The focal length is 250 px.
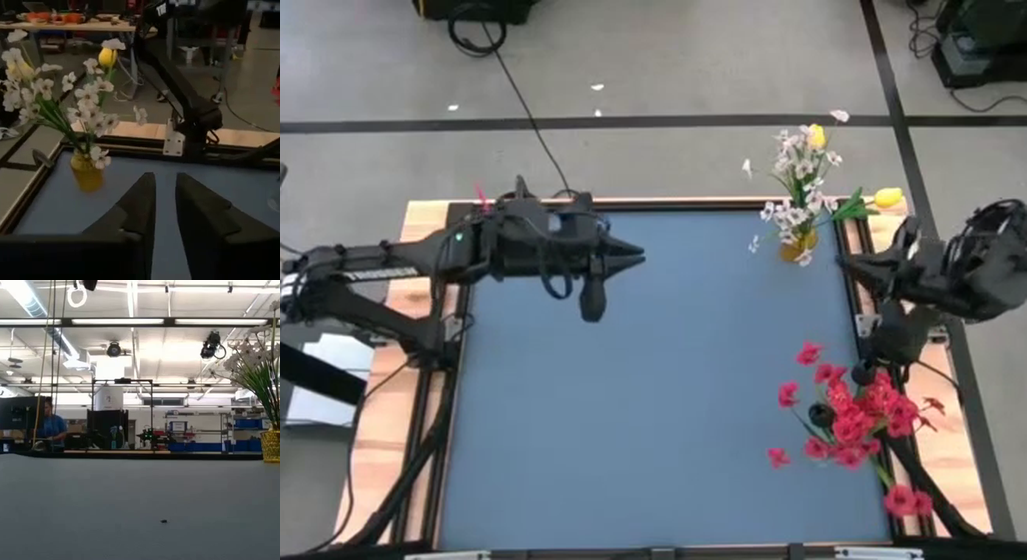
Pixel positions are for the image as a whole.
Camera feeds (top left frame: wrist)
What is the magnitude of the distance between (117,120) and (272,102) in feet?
9.09

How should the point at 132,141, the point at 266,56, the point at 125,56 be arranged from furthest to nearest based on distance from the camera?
the point at 266,56 > the point at 125,56 > the point at 132,141

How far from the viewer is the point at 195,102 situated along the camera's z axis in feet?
2.01

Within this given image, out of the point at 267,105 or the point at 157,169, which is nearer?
the point at 157,169

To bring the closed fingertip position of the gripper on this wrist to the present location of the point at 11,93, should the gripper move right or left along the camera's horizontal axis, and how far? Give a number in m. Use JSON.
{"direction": "left", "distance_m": 0.222}

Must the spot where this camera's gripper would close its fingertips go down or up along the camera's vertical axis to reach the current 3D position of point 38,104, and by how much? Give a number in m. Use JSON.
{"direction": "up", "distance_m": 0.082}

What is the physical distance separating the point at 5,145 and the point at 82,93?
2111 mm

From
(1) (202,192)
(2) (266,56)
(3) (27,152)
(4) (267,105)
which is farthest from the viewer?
(2) (266,56)

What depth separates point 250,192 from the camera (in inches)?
22.78

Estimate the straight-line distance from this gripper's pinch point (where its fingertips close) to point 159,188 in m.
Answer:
0.50

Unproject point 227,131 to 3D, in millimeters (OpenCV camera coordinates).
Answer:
(274, -25, 781)

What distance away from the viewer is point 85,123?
1.332 ft

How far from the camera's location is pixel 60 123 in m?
0.48

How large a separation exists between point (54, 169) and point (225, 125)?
204.1 cm

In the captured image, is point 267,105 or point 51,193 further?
point 267,105

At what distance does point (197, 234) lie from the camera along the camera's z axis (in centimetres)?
7.7

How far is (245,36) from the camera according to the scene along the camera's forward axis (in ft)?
13.77

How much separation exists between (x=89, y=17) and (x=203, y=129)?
259.6cm

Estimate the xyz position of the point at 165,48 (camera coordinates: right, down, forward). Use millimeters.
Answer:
(68, -246, 677)

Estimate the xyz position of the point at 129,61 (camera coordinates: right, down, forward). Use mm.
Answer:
(-139, -1042, 3373)

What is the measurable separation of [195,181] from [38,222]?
20.39 inches

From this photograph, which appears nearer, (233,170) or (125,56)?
(233,170)

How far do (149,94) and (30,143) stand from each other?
140.9 centimetres

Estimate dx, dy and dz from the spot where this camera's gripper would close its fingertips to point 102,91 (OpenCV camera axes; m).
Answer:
(-0.070, -0.095, 0.280)

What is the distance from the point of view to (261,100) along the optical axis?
2.77 m

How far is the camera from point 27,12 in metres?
2.92

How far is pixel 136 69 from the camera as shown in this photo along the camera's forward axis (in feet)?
10.05
